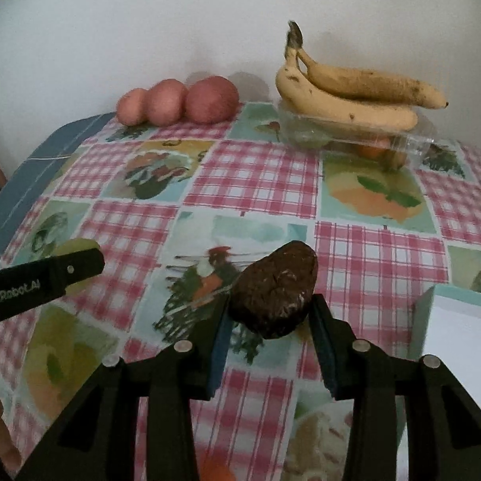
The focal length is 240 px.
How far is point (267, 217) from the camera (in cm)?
20.7
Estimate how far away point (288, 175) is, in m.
0.239
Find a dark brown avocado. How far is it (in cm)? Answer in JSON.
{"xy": [275, 289], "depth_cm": 10.6}
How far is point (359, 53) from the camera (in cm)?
26.8
